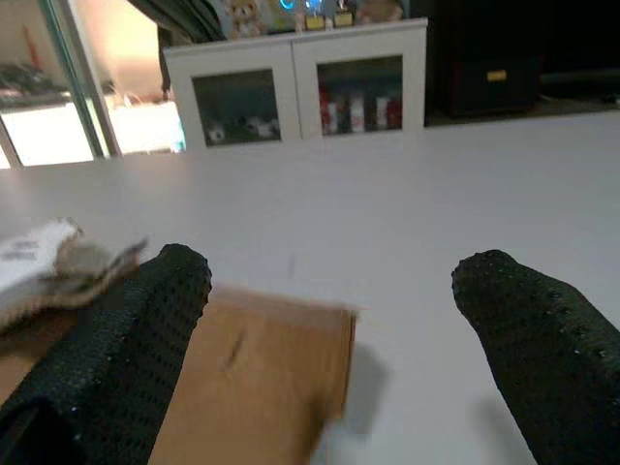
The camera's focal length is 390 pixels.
**Question:** Is the spot at pixel column 178, row 325 nearer to the camera than the spot at pixel column 243, row 363, or the other way round?
**Answer:** The spot at pixel column 178, row 325

**Question:** Range to the spot at pixel column 260, row 311?
**Answer:** ~22.1 cm

**Question:** what is distance of the spot at pixel column 329, row 393 to the camera
**Answer:** ~17.0 cm

**Question:** which is deeper the spot at pixel column 481, row 427 or the spot at pixel column 301, row 61
**Answer:** The spot at pixel column 301, row 61

**Question:** What's the camera depth reading for the spot at pixel column 294, row 85?
**Answer:** ~104.9 cm

**Question:** Next, the distance between the spot at pixel column 329, row 393 and the spot at pixel column 481, row 427.
**Answer:** ~6.1 cm

**Question:** Based on this photo, what's the distance between the spot at pixel column 294, row 85 and the spot at pixel column 243, row 363?
**Answer:** ~97.0 cm

